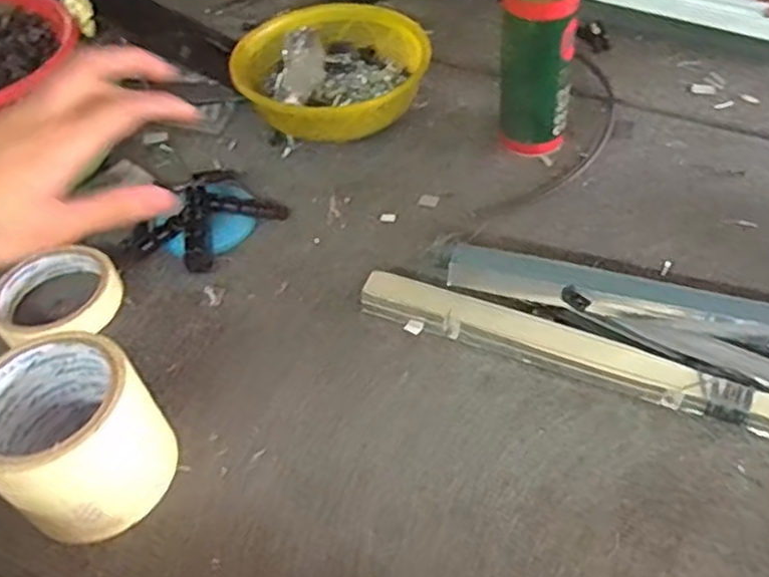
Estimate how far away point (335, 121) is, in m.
0.703
